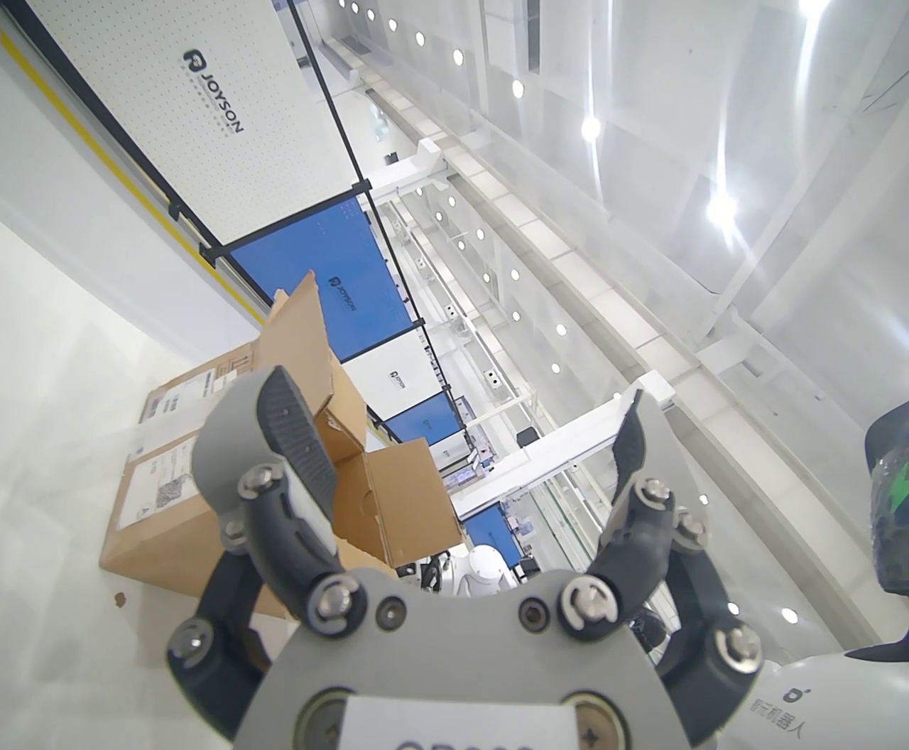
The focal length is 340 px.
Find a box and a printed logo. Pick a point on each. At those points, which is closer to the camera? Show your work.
Box: pixel (393, 503), depth ≈ 57.5 cm
Printed logo: pixel (207, 84), depth ≈ 158.0 cm
Comparison: 57.5 < 158.0
Closer: box
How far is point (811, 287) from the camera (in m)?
3.144
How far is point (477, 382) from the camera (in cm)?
737.4
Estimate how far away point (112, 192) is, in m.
1.519
